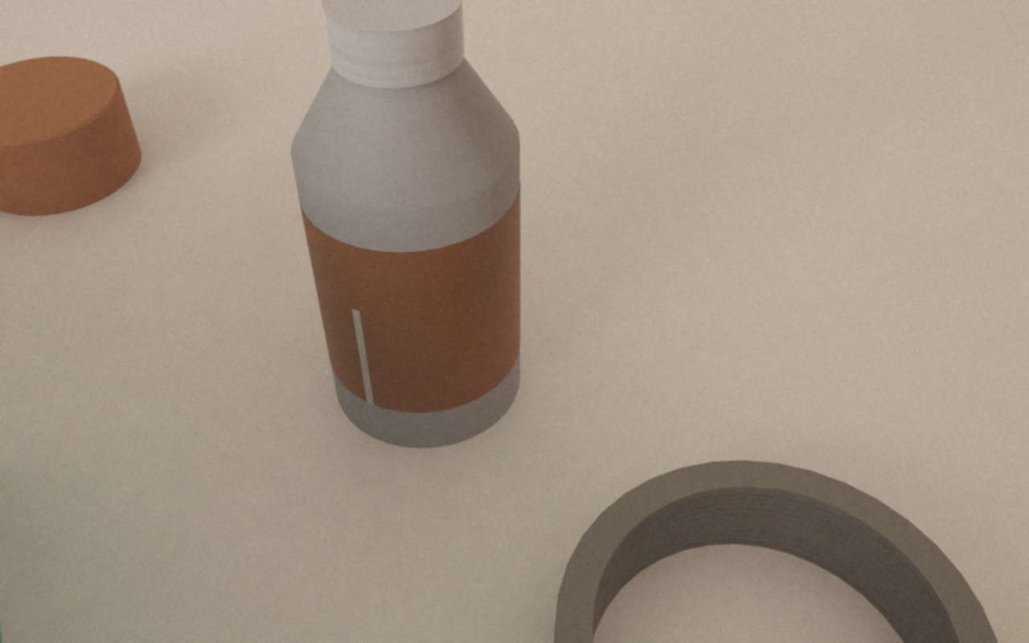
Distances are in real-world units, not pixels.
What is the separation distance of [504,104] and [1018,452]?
231mm

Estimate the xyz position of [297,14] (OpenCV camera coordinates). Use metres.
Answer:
(-0.101, -0.144, 0.462)

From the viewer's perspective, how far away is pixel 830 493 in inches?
9.15

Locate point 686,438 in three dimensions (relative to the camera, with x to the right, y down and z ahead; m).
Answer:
(0.048, 0.033, 0.276)

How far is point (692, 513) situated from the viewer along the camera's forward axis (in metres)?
0.24

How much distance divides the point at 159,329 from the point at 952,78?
33.1 centimetres

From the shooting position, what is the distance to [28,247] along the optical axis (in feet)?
1.11

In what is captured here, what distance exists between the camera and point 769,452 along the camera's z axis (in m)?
0.27

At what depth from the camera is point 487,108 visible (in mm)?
226

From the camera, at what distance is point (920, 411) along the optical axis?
11.12 inches

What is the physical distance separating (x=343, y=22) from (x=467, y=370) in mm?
94

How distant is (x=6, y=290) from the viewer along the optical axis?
32.2 cm

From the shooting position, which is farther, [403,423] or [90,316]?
[90,316]

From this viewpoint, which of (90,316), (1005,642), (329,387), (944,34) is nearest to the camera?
(1005,642)

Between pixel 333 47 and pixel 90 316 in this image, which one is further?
pixel 90 316

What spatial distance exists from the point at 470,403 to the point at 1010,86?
0.945 ft

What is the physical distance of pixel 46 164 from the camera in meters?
0.34

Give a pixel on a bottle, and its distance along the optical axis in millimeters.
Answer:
(412, 224), 220 millimeters
